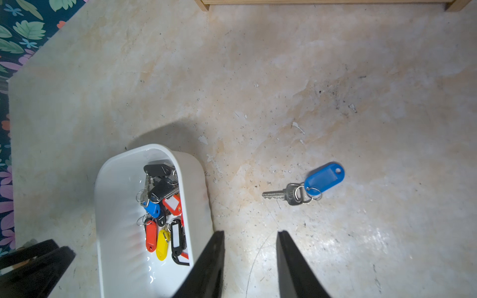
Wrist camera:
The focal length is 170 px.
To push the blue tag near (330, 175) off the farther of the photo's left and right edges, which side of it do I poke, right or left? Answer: right
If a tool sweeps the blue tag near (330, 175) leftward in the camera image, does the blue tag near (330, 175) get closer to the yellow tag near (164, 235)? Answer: yes
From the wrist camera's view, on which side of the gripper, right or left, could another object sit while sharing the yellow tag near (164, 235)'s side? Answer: left
